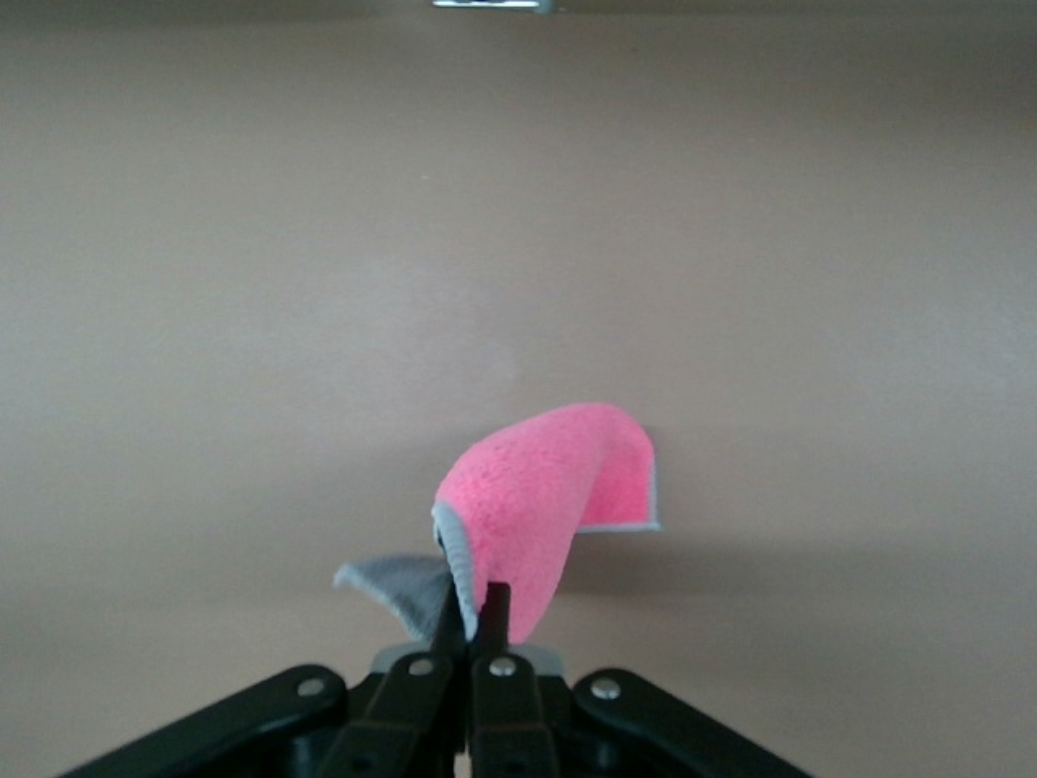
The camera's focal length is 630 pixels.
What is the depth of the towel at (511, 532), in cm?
18.5
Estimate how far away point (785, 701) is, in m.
0.401
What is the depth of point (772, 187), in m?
0.424
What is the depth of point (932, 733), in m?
0.396
